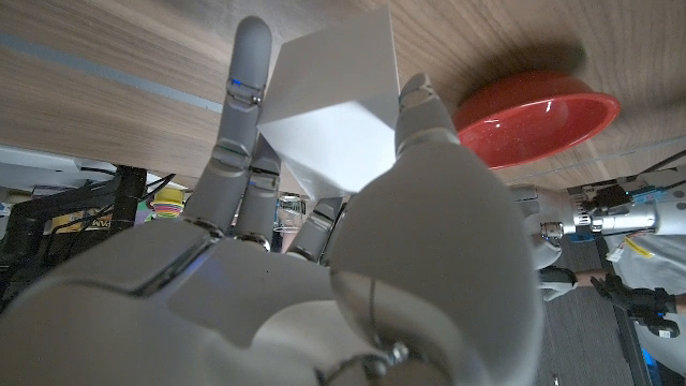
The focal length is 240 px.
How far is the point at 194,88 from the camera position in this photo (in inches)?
9.87

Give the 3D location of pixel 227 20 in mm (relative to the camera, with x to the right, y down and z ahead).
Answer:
(-85, -127, 184)

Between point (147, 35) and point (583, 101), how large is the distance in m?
0.40

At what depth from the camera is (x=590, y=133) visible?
10.04 inches

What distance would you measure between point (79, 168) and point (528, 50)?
0.73 metres

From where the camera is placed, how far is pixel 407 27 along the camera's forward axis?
0.19m

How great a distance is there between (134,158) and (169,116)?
170mm

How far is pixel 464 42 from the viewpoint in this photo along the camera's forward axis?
0.684 feet

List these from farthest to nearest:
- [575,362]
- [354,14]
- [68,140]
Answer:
1. [575,362]
2. [68,140]
3. [354,14]

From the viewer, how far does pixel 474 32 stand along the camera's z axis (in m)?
0.20

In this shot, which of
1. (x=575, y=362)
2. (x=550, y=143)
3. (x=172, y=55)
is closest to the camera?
(x=172, y=55)

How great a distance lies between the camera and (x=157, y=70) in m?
0.23

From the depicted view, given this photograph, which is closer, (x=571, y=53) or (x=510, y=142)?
(x=571, y=53)

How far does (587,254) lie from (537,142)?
1698 millimetres

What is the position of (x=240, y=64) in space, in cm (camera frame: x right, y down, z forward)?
(-4.3, -5.4, 10.4)

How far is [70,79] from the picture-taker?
23.4cm

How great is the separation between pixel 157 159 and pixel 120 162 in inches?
2.72

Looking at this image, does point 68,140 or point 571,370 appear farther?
point 571,370

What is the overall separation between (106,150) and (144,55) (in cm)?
25.3

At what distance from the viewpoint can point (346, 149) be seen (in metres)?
0.12

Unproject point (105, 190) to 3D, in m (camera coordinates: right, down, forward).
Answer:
(-0.451, -0.015, 0.461)

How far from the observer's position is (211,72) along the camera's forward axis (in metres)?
0.23
